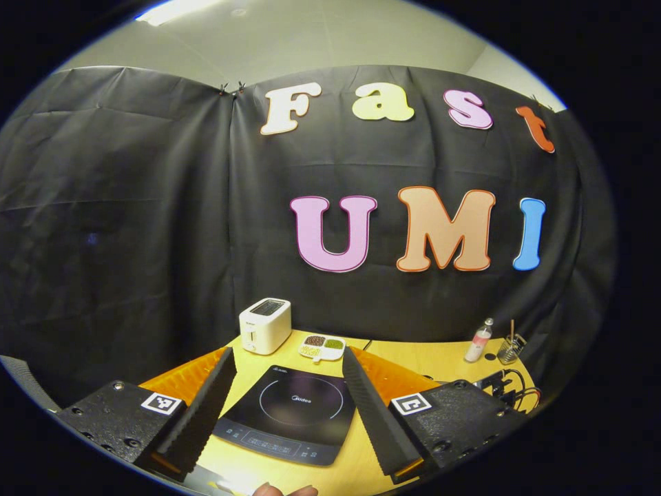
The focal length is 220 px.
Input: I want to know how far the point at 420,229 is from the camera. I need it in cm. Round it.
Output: Its depth is about 69 centimeters.
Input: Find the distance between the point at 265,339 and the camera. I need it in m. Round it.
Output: 0.61 meters from the camera.
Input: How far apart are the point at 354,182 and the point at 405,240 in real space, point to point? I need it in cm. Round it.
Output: ~28 centimeters
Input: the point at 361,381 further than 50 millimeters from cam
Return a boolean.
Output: true
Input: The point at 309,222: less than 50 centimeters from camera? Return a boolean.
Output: false
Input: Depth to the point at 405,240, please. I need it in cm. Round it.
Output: 71 centimeters, roughly.
